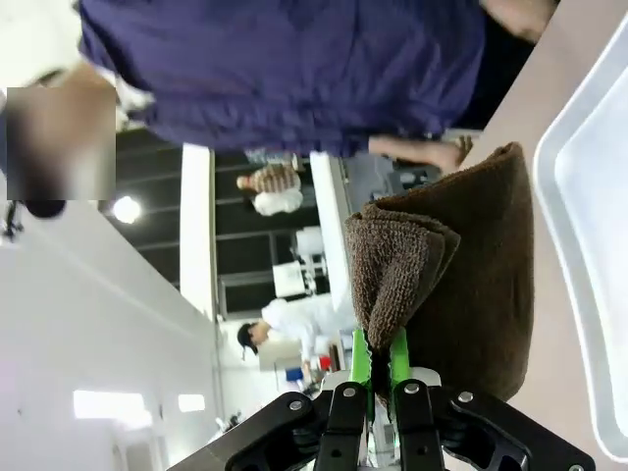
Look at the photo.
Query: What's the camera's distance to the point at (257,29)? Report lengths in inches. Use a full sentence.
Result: From the viewpoint of this photo, the point at (257,29) is 16.4 in away.
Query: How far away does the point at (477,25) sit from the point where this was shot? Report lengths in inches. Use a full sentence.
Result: From the viewpoint of this photo, the point at (477,25) is 16.6 in away.
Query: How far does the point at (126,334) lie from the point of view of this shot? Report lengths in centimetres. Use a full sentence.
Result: The distance from the camera to the point at (126,334) is 273.5 cm.
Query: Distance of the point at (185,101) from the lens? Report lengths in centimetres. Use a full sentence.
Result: The z-distance from the camera to the point at (185,101) is 52.2 cm.
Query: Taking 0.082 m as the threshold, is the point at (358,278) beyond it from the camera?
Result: Yep.
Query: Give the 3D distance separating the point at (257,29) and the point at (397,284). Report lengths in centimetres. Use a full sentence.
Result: As the crow flies, the point at (257,29) to the point at (397,284) is 43.4 cm.
